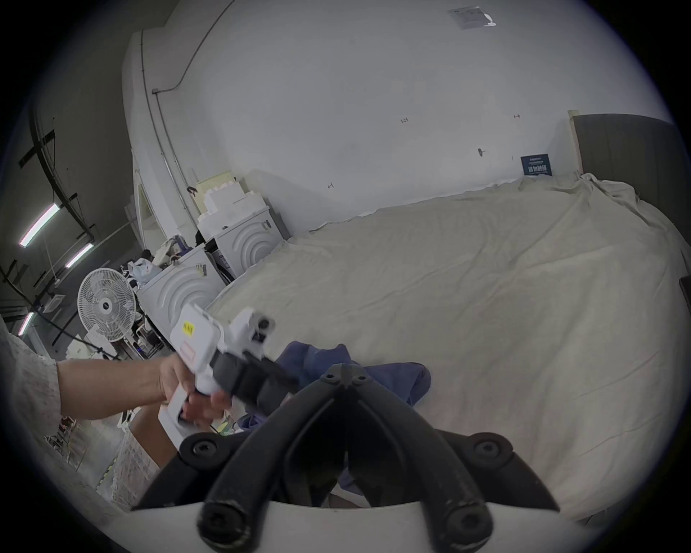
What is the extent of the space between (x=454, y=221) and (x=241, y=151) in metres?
1.87

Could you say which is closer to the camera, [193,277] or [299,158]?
[193,277]

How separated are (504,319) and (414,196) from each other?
40.49 inches

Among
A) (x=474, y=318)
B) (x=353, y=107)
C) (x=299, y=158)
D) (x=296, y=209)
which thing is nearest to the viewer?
(x=474, y=318)

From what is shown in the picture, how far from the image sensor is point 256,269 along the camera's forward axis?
3.752 feet

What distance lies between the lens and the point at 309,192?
1446 millimetres

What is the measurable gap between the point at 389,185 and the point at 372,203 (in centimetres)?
16.5

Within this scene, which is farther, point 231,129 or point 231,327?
point 231,129

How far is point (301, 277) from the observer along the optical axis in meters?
0.72

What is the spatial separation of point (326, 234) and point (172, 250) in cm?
105.0

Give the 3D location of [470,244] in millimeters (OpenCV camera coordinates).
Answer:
(298, -76, 429)

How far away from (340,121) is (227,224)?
1.05 metres

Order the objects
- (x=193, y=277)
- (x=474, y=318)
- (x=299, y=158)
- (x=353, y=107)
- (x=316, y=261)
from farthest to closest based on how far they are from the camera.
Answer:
(x=299, y=158) → (x=193, y=277) → (x=353, y=107) → (x=316, y=261) → (x=474, y=318)

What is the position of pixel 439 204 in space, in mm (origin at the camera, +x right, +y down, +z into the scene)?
(392, -298, 760)

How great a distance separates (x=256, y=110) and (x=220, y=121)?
0.58m

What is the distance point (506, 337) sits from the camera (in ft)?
0.71

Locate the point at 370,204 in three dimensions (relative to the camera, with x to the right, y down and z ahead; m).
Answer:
(0.162, -0.470, 1.272)

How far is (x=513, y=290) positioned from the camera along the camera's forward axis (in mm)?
266

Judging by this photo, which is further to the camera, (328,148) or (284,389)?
(328,148)

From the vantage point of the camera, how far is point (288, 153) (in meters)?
1.32

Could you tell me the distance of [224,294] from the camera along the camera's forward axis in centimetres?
103.2

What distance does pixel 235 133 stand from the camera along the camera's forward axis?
1.40 metres

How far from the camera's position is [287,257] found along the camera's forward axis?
3.452 feet
